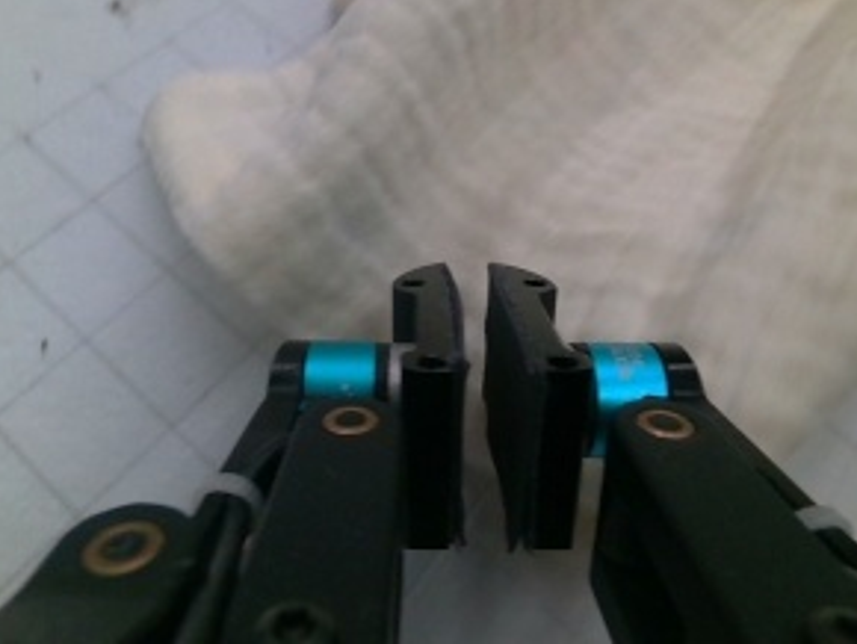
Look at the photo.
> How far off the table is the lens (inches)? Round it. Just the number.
4
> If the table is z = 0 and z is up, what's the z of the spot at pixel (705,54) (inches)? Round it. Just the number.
0
